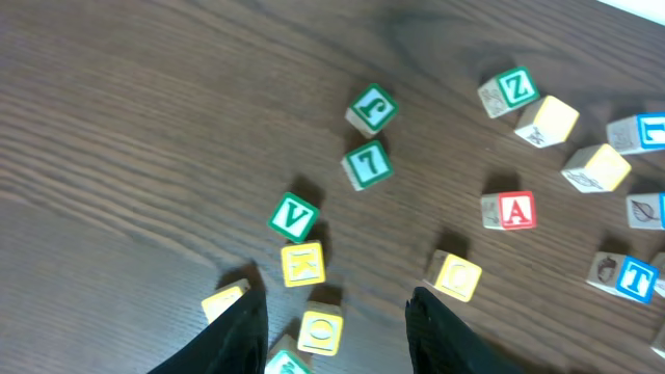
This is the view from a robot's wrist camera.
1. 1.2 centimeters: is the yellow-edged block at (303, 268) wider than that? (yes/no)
yes
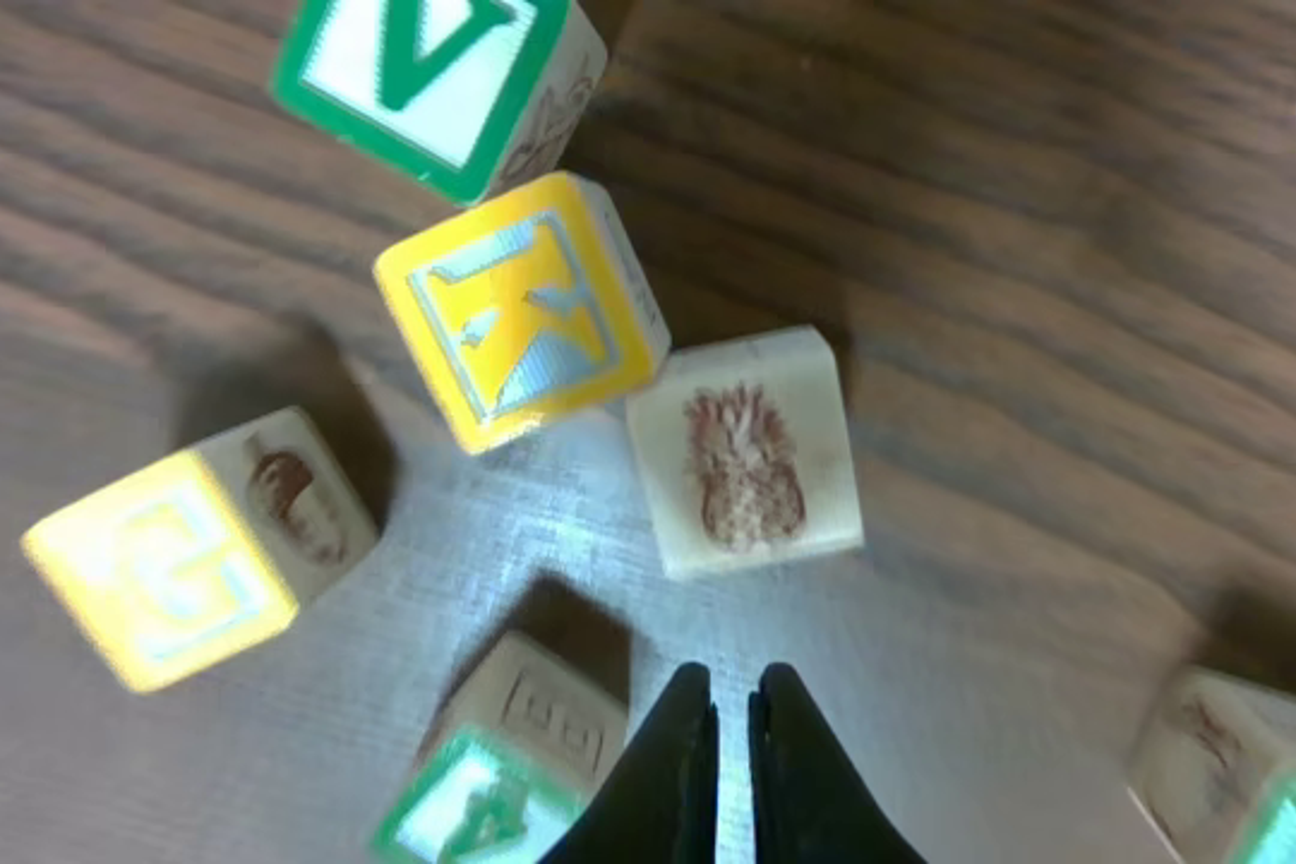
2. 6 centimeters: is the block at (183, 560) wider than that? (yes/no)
no
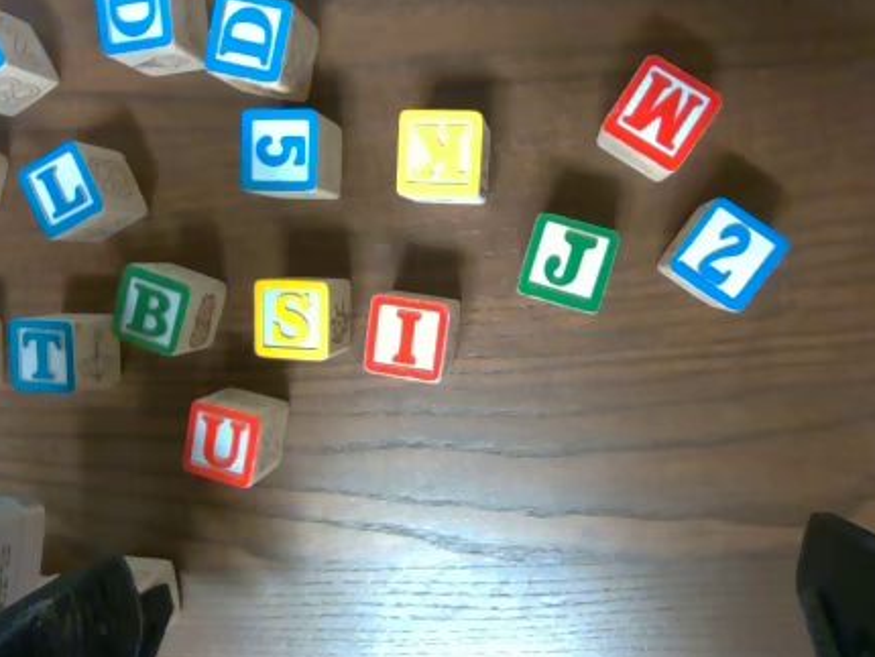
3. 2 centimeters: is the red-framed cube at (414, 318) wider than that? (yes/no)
yes
